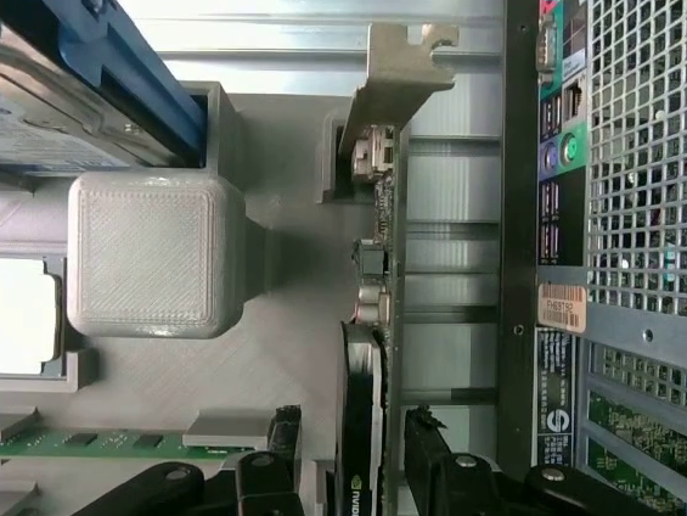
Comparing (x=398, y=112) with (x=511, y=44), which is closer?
(x=398, y=112)

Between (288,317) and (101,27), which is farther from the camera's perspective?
(288,317)

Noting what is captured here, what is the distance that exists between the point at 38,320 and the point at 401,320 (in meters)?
0.161

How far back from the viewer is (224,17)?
22.8cm

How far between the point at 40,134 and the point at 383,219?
109 millimetres

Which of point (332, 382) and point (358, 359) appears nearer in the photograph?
point (358, 359)

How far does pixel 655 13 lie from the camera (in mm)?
142

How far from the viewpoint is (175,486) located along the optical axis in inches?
3.60

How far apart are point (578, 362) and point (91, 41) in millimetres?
215

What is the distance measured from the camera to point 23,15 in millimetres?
80

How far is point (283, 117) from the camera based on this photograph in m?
0.222

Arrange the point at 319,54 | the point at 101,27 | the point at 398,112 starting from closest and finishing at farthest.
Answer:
the point at 101,27 < the point at 398,112 < the point at 319,54

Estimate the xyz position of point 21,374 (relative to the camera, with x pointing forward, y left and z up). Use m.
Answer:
(0.204, 0.142, -0.051)

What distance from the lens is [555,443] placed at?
0.213 metres

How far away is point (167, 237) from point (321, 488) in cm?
15.5

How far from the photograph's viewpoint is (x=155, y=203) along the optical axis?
8.0 centimetres

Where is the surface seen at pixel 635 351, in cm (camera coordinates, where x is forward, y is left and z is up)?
(14.6, -8.9, -2.9)

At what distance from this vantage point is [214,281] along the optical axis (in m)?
0.081

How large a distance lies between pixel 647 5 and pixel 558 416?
0.162 meters

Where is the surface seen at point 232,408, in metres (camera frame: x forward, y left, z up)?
(0.220, 0.052, -0.070)

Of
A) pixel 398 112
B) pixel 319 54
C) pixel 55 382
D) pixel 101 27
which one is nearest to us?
pixel 101 27

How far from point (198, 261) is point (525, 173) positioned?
0.570 ft

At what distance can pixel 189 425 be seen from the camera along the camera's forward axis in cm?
21.9
